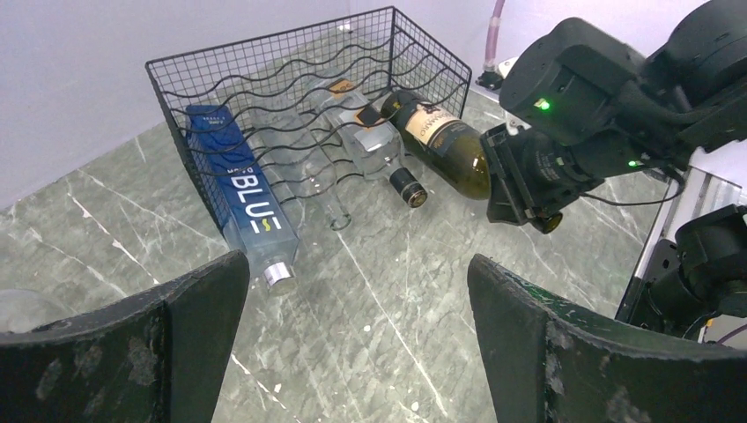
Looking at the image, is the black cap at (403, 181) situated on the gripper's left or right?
Easy: right.
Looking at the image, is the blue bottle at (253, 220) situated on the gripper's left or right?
Easy: left.
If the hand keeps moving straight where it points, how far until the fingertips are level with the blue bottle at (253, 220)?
The blue bottle at (253, 220): 17.3 cm.
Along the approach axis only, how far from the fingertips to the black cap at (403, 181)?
About 26.0 cm.
